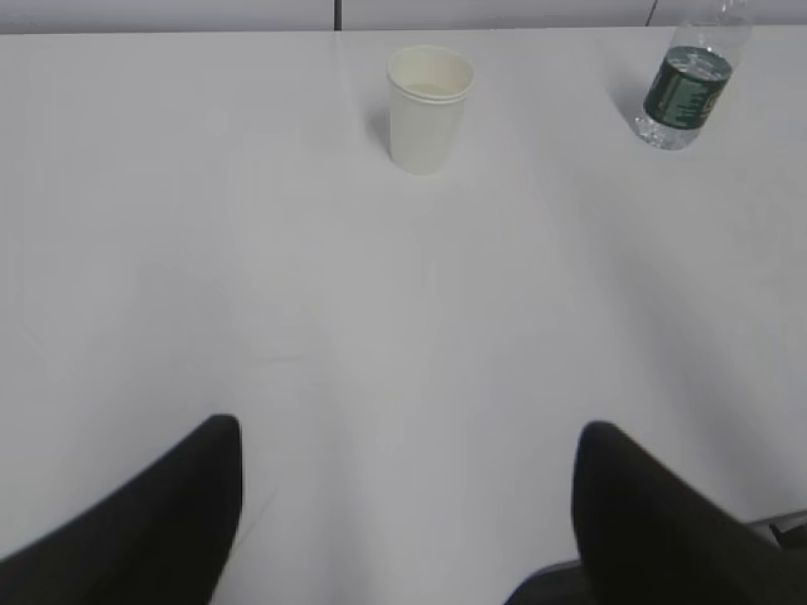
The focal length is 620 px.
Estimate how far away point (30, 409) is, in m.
0.364
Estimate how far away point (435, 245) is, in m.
0.482
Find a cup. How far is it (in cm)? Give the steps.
Location: (429, 106)
Edges: (431, 46), (431, 173)
Size in pixels = 173 - 46 = 127 px
True size: about 10.2 cm
Distance = focal length * true size / size in pixels = 620 * 10.2 / 127 = 49.8 cm
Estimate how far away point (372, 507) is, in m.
0.345
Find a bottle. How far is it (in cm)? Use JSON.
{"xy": [684, 92], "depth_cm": 55.0}
